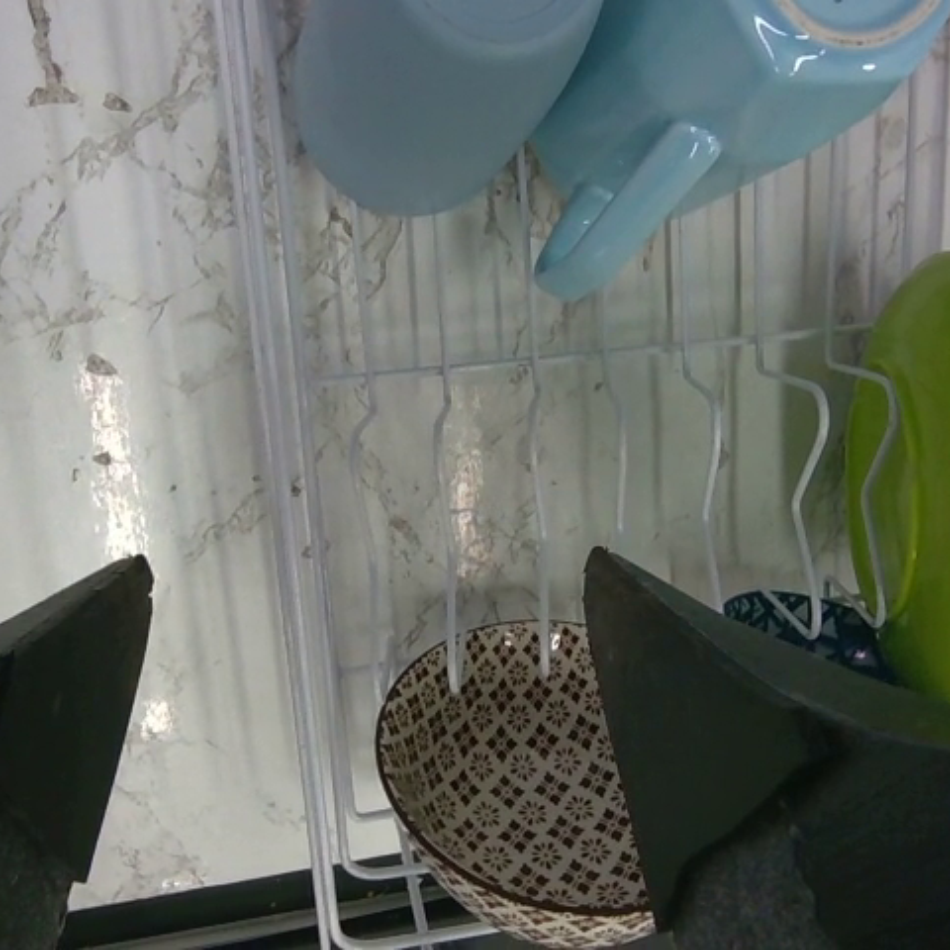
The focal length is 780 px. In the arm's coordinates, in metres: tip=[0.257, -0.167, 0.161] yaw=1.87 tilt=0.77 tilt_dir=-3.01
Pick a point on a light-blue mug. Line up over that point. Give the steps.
Light-blue mug: pixel (693, 97)
Where the gripper would land: (308, 478)
Offset right in the picture ≈ 0.084 m
Offset up in the picture ≈ 0.103 m
Picture right, in the arm's axes = (cos(yaw), sin(yaw)) = (cos(1.87), sin(1.87)) = (-0.295, 0.956)
Picture up, in the arm's axes = (-sin(yaw), cos(yaw)) = (-0.956, -0.295)
Move = offset right · picture right + offset up · picture up = 0.084 · (-0.295, 0.956) + 0.103 · (-0.956, -0.295) = (-0.123, 0.050) m
Goal = tip + move = (0.257, -0.167) + (-0.123, 0.050) = (0.134, -0.117) m
Distance to move = √((-0.123)² + 0.050²) = 0.133 m
Lined up before moving (within 0.02 m)? 0.133 ≥ 0.02, so no
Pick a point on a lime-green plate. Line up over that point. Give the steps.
Lime-green plate: pixel (931, 499)
Where the gripper would land: (308, 478)
Offset right in the picture ≈ 0.164 m
Offset up in the picture ≈ 0.003 m
Picture right, in the arm's axes = (cos(yaw), sin(yaw)) = (cos(1.87), sin(1.87)) = (-0.295, 0.956)
Picture up, in the arm's axes = (-sin(yaw), cos(yaw)) = (-0.956, -0.295)
Move = offset right · picture right + offset up · picture up = 0.164 · (-0.295, 0.956) + 0.003 · (-0.956, -0.295) = (-0.051, 0.156) m
Goal = tip + move = (0.257, -0.167) + (-0.051, 0.156) = (0.206, -0.011) m
Distance to move = √((-0.051)² + 0.156²) = 0.164 m
Lined up before moving (within 0.02 m)? 0.164 ≥ 0.02, so no
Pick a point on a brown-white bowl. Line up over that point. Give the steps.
Brown-white bowl: pixel (501, 780)
Where the gripper would land: (308, 478)
Offset right in the picture ≈ 0.066 m
Offset up in the picture ≈ -0.110 m
Picture right, in the arm's axes = (cos(yaw), sin(yaw)) = (cos(1.87), sin(1.87)) = (-0.295, 0.956)
Picture up, in the arm's axes = (-sin(yaw), cos(yaw)) = (-0.956, -0.295)
Move = offset right · picture right + offset up · picture up = 0.066 · (-0.295, 0.956) + (-0.110) · (-0.956, -0.295) = (0.086, 0.096) m
Goal = tip + move = (0.257, -0.167) + (0.086, 0.096) = (0.343, -0.071) m
Distance to move = √(0.086² + 0.096²) = 0.129 m
Lined up before moving (within 0.02 m)? 0.129 ≥ 0.02, so no
